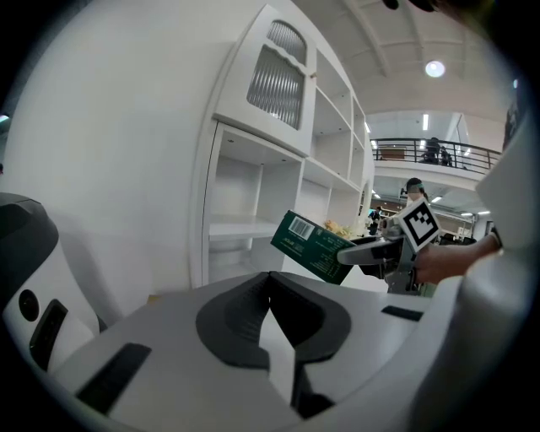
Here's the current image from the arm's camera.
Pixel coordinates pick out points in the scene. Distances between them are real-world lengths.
[INFO] dist point (202, 200) to point (237, 294): 22 centimeters
[INFO] pixel of the shelf: (253, 227)
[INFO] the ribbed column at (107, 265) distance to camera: not in view
